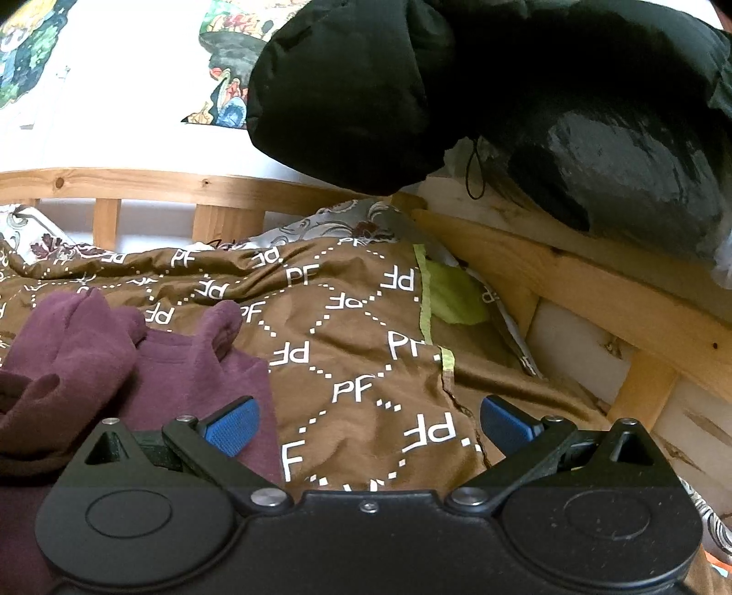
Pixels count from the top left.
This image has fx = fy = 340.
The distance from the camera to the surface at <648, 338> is 224 millimetres.
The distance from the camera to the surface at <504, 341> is 336 millimetres.
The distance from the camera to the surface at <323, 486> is 174 millimetres.
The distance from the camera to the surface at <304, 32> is 247 millimetres.
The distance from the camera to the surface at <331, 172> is 348 millimetres.
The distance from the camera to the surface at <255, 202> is 521 millimetres.
